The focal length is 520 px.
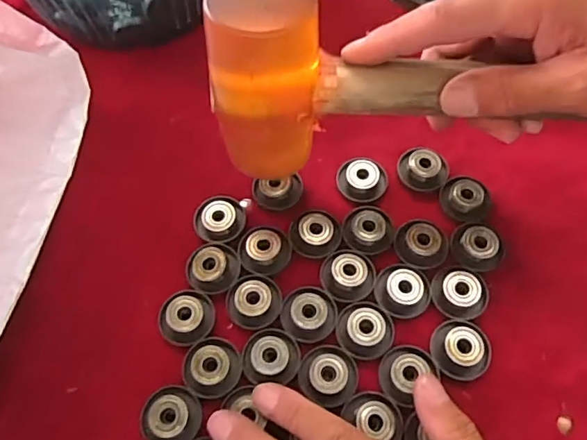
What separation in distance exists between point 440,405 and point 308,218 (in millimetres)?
132

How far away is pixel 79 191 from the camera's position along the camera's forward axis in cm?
35.2

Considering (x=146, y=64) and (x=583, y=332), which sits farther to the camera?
(x=146, y=64)

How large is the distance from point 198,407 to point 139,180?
0.16 meters

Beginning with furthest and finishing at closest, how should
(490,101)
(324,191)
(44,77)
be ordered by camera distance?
(44,77), (324,191), (490,101)

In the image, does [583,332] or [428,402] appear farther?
[583,332]

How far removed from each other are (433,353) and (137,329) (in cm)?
17.6

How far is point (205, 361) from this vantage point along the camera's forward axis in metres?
0.29

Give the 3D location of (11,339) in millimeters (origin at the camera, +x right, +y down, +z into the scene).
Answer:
(-161, 68, 296)

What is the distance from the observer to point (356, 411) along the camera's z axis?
0.28 m

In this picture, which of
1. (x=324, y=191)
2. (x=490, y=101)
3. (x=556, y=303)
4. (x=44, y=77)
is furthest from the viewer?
(x=44, y=77)

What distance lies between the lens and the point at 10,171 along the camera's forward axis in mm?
356

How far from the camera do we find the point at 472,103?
252 millimetres

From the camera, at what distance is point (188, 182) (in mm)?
364

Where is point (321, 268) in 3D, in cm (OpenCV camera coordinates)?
(1.8, 3.0, 32.2)

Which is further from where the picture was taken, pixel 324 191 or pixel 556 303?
pixel 324 191

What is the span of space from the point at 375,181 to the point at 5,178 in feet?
0.82

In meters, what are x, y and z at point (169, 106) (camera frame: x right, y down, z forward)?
(-0.092, -0.085, 0.388)

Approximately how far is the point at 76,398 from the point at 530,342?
0.862ft

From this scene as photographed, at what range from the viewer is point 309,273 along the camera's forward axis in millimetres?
321

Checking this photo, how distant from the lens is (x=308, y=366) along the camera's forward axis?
293 mm

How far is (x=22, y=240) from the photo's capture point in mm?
328

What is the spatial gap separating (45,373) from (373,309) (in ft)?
0.63
